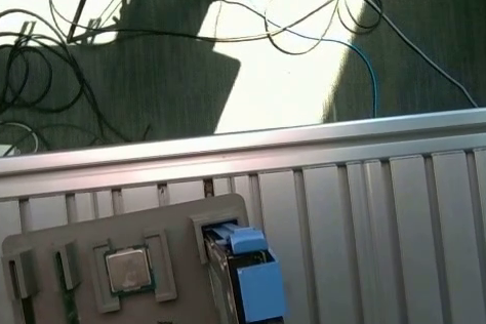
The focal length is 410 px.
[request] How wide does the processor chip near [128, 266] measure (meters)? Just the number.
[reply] 0.034
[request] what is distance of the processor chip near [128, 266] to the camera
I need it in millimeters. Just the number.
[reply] 328
